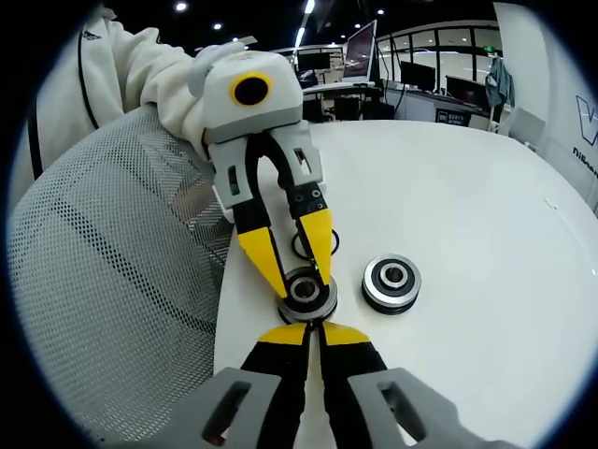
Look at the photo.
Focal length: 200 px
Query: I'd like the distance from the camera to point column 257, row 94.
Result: 10.6 cm
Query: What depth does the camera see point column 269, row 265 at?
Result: 11.8 cm
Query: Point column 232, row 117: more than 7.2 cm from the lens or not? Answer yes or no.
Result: yes
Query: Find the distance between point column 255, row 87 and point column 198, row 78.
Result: 4.8 cm
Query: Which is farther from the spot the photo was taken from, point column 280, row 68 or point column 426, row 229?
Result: point column 426, row 229
